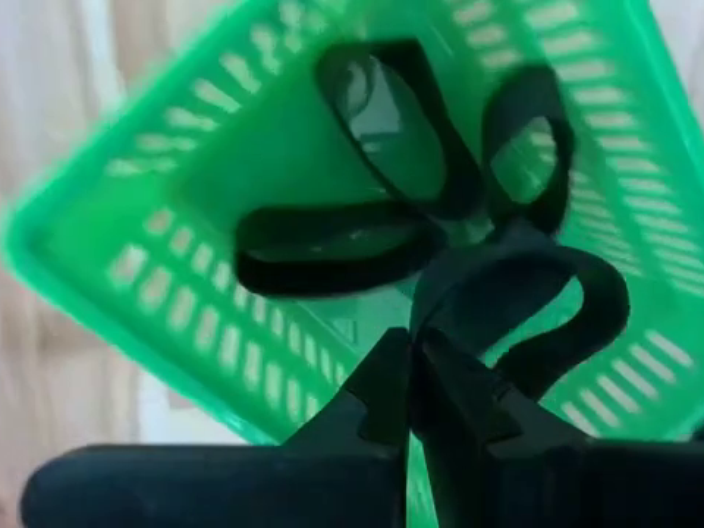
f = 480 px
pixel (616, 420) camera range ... 141 mm
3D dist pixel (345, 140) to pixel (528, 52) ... 52 mm
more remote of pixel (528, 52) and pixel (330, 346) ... pixel (330, 346)
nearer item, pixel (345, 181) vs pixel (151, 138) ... pixel (151, 138)
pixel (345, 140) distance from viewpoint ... 135 mm
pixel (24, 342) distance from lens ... 141 mm
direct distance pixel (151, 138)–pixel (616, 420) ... 147 mm
